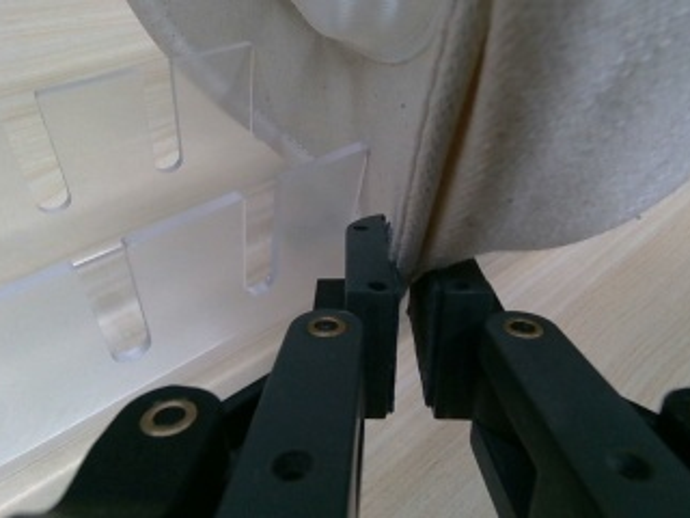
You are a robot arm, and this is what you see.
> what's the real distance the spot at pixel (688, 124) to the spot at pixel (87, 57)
Best guess: 0.299 m.
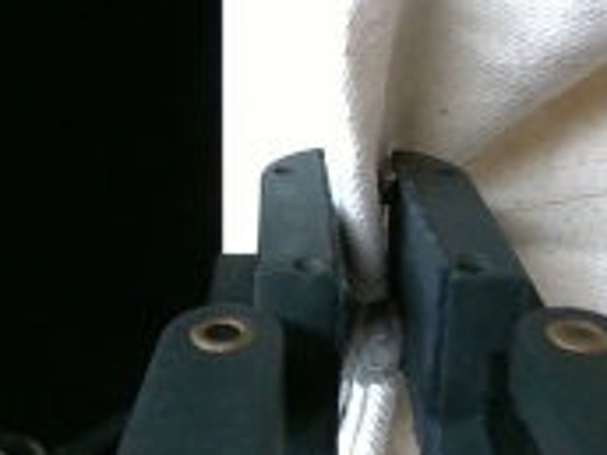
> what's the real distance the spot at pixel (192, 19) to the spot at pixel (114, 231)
Best guess: 0.289 m.
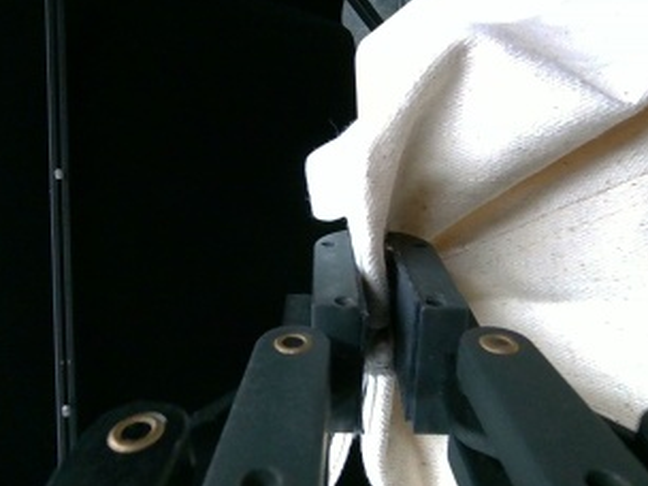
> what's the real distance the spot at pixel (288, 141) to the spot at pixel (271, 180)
Best guess: 0.113 m.
